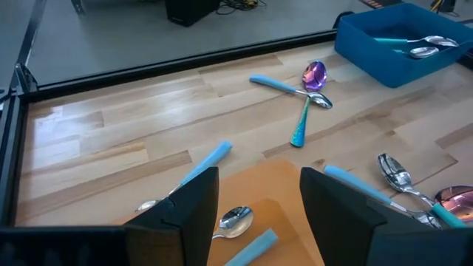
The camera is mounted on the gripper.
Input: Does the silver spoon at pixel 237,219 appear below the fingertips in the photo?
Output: Yes
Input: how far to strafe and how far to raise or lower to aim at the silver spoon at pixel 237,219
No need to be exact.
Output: Left: 1 cm, down: 12 cm
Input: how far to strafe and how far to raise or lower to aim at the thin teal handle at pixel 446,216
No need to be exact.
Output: Right: 24 cm, down: 13 cm
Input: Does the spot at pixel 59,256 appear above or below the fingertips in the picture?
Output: Below
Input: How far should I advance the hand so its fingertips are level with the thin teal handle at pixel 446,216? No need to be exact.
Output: 14 cm
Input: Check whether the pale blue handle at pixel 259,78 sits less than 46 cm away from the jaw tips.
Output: Yes
